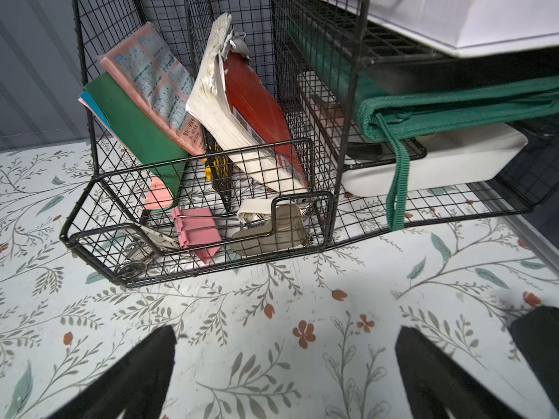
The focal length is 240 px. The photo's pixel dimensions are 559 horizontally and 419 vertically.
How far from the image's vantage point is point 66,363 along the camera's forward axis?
17.7cm

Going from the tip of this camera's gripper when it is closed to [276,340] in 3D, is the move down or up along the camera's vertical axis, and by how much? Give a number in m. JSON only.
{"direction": "down", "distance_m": 0.041}

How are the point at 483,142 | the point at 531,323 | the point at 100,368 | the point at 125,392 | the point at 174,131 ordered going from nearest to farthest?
the point at 125,392 < the point at 531,323 < the point at 100,368 < the point at 483,142 < the point at 174,131

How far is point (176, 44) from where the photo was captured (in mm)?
345

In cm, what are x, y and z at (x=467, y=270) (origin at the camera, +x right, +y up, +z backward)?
(16.0, -4.8, -19.4)

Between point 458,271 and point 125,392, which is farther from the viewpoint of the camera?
point 458,271

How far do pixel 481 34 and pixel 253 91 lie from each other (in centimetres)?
22.0

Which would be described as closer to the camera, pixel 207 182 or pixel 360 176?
pixel 360 176

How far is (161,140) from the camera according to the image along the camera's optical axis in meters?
0.259

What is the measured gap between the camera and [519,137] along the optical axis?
0.707 feet

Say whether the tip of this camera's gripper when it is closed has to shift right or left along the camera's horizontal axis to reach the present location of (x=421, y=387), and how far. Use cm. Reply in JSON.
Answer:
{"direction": "right", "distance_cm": 4.6}

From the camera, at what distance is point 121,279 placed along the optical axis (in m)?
0.205

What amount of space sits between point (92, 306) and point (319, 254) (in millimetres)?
197

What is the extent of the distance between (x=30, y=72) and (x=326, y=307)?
0.507 m

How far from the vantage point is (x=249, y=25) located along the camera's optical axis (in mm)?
343

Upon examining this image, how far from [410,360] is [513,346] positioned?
0.446ft

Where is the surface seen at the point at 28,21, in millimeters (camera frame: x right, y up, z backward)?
(-327, 230, -314)

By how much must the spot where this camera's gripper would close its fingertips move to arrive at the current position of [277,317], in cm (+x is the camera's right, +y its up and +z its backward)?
(-0.6, -2.9, -8.8)

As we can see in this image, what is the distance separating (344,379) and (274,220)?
11.0cm

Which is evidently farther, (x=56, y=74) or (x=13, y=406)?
(x=56, y=74)

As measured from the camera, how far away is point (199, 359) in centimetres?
17.1

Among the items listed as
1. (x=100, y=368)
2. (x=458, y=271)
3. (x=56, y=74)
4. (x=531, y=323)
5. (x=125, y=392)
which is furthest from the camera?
(x=56, y=74)

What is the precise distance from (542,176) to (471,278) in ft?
0.447

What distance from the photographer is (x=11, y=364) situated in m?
0.180

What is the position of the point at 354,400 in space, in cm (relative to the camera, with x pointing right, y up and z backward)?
(4.7, -11.2, -14.7)

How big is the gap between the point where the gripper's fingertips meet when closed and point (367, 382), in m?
0.096

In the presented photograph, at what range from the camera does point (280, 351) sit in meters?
0.169
